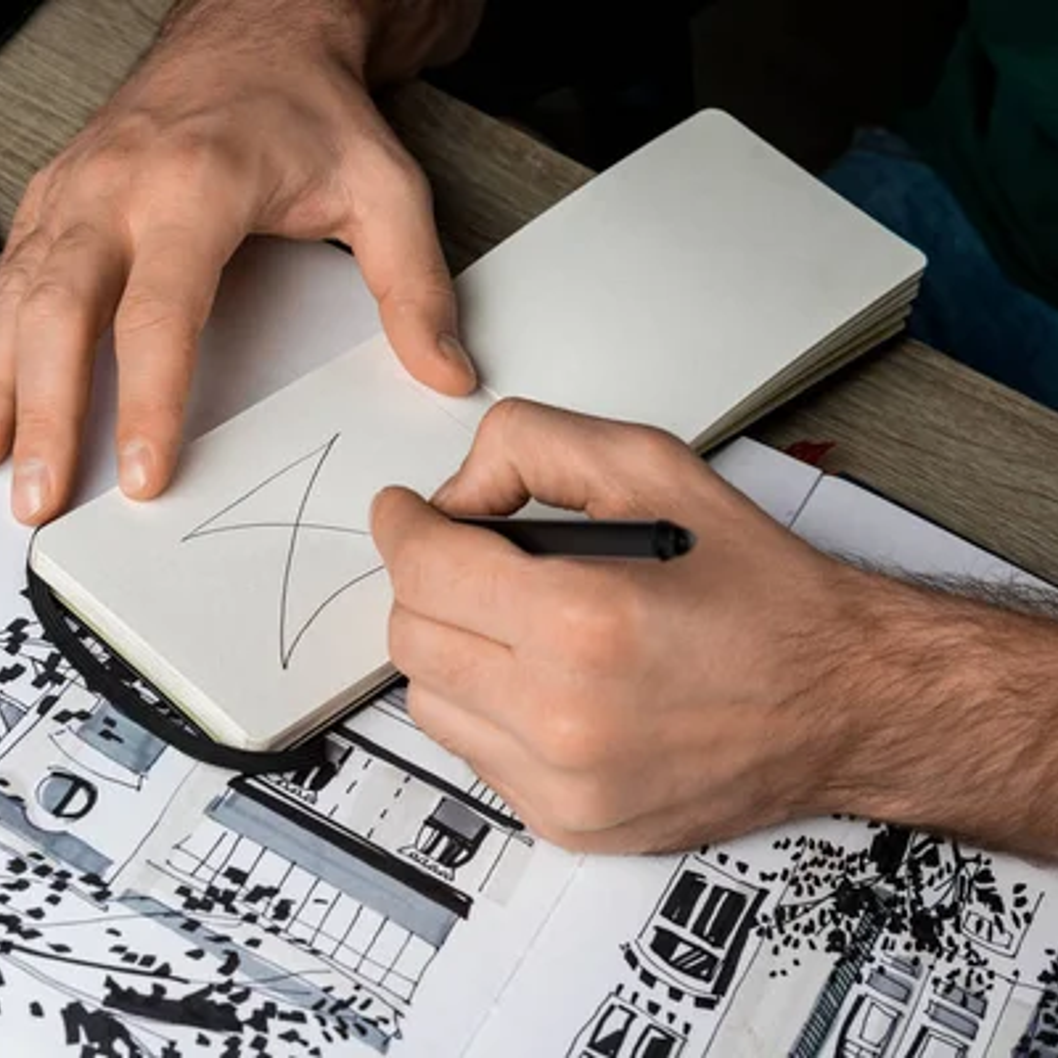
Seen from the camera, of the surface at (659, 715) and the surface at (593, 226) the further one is the surface at (593, 226).
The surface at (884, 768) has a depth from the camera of 75.1 cm.
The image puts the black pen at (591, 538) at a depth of 70.4 cm.
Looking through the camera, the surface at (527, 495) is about 76.8 cm away.
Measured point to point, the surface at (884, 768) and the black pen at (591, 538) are 12.0 cm apart.
